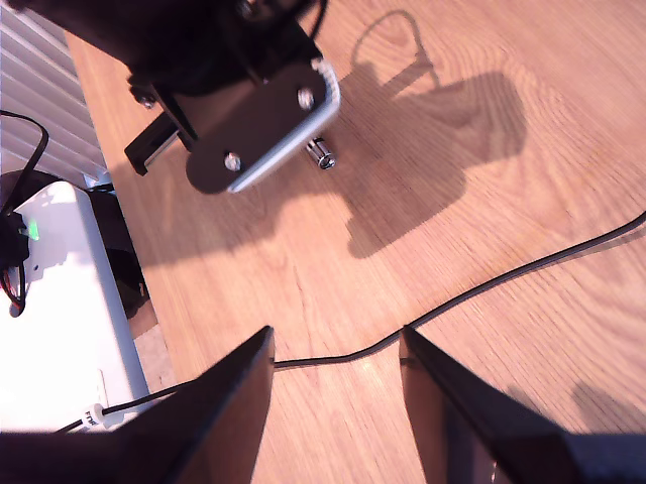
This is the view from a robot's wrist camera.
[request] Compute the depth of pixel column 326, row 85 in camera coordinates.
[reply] Approximately 18 centimeters
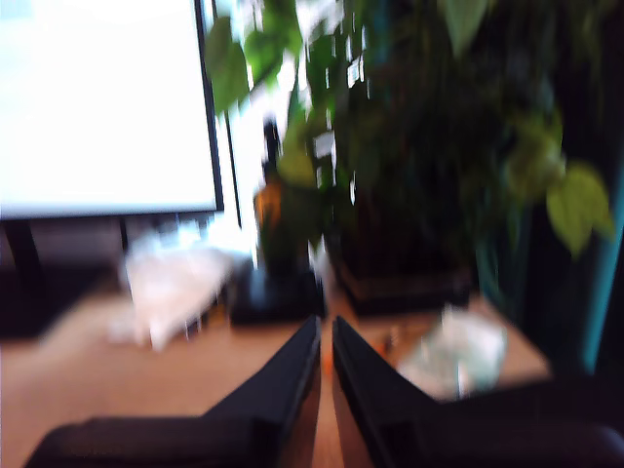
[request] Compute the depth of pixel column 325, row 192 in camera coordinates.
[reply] Approximately 43 centimeters
